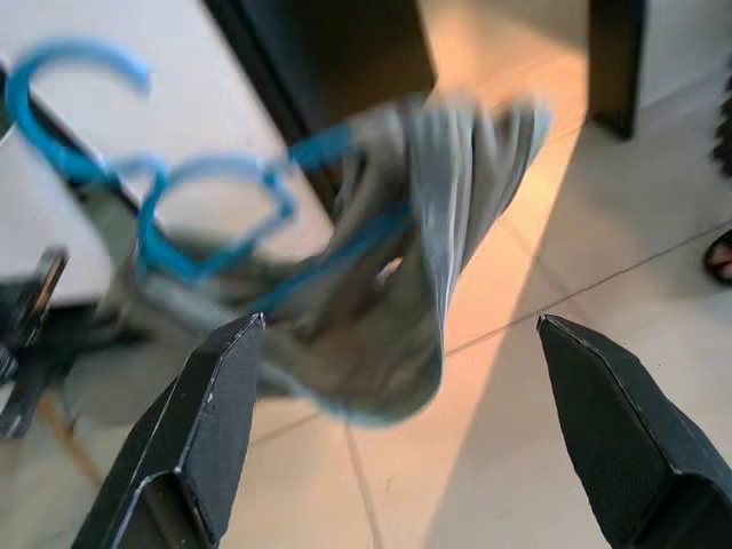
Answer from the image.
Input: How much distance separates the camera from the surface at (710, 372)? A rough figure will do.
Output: 815 mm.
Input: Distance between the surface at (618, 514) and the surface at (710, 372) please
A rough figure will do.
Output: 948 mm.
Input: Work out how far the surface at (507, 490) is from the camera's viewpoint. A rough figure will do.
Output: 835 mm.
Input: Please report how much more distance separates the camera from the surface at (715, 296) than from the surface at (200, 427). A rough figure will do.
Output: 815 mm.
